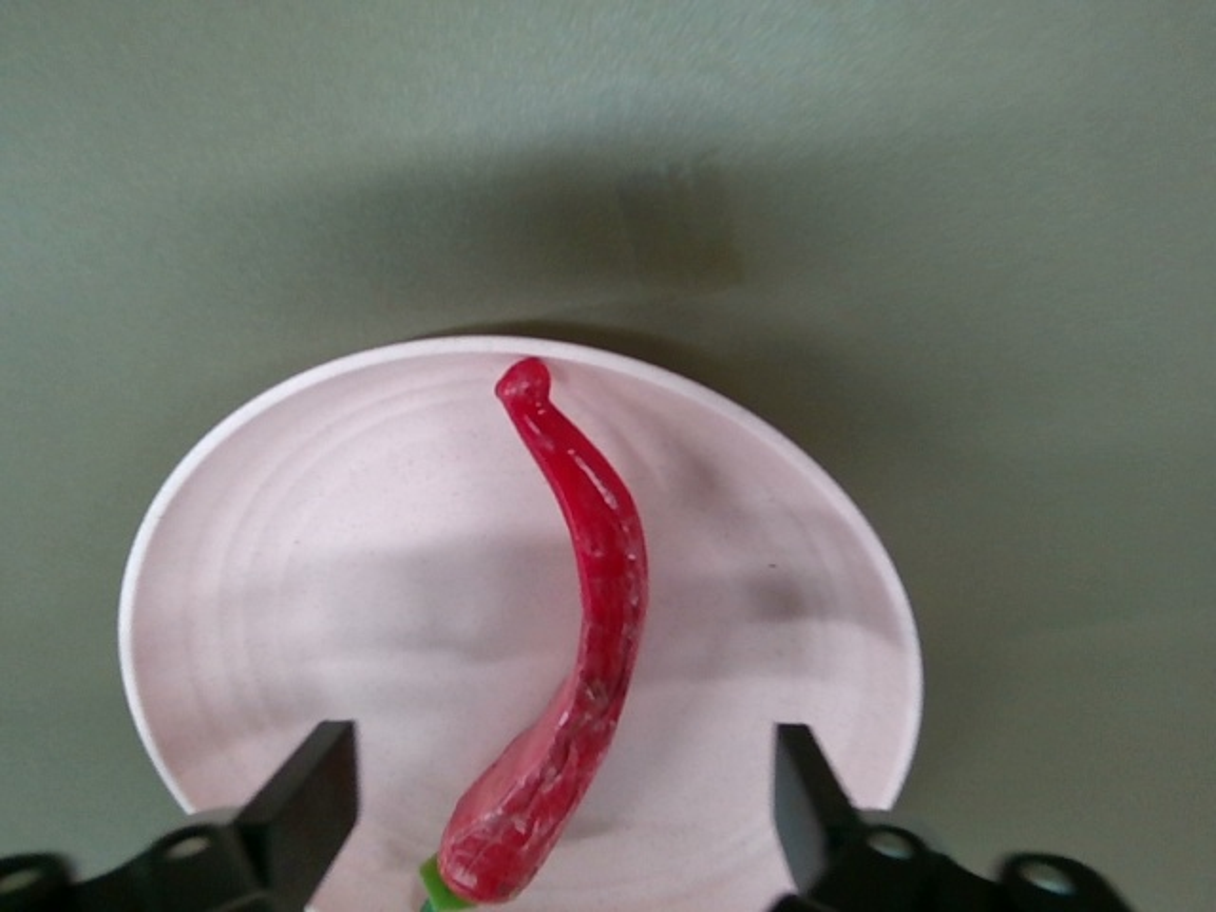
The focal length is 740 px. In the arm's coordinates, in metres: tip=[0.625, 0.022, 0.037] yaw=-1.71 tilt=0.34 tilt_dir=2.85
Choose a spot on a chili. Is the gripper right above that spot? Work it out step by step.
Chili: at (607, 650)
Going straight down, the gripper lands at: (573, 702)
Offset right in the picture ≈ 0.008 m
Offset up in the picture ≈ 0.014 m
Picture right, in the arm's axes = (cos(yaw), sin(yaw)) = (cos(-1.71), sin(-1.71)) = (-0.139, -0.990)
Picture up, in the arm's axes = (-sin(yaw), cos(yaw)) = (0.990, -0.139)
Move = offset right × picture right + offset up × picture up = 0.008 × (-0.139, -0.990) + 0.014 × (0.990, -0.139) = (0.013, -0.010) m
New position = tip + move = (0.625, 0.022) + (0.013, -0.010) = (0.638, 0.012) m
Length of the move = √(0.013² + (-0.010)²) = 0.016 m
Lined up (within 0.02 m)? 0.016 < 0.02, so yes
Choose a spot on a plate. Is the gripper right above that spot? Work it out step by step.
Plate: at (287, 572)
Going straight down, the gripper lands at: (573, 702)
Offset right in the picture ≈ -0.077 m
Offset up in the picture ≈ 0.022 m
Picture right, in the arm's axes = (cos(yaw), sin(yaw)) = (cos(-1.71), sin(-1.71)) = (-0.139, -0.990)
Picture up, in the arm's axes = (-sin(yaw), cos(yaw)) = (0.990, -0.139)
Move = offset right × picture right + offset up × picture up = -0.077 × (-0.139, -0.990) + 0.022 × (0.990, -0.139) = (0.032, 0.073) m
New position = tip + move = (0.625, 0.022) + (0.032, 0.073) = (0.657, 0.095) m
Length of the move = √(0.032² + 0.073²) = 0.080 m
Lined up (within 0.02 m)? 0.080 ≥ 0.02, so no
